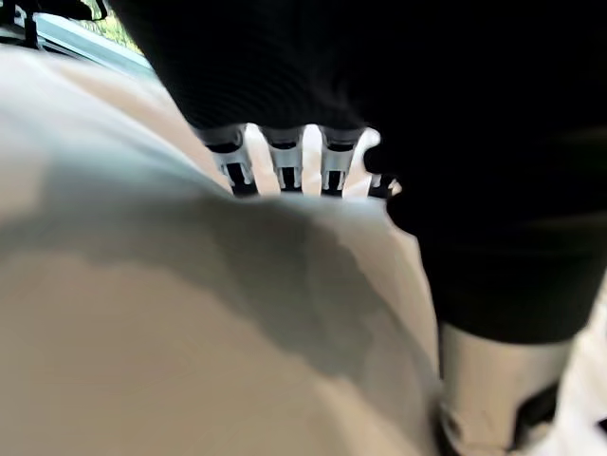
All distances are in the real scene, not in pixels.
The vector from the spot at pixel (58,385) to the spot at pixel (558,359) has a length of 16.4 cm.
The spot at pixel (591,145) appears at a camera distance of 4.3 cm.
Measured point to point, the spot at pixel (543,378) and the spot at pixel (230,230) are 12.4 cm apart.
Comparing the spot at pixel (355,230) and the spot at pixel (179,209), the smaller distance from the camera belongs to the spot at pixel (179,209).
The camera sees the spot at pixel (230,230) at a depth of 13.7 cm.
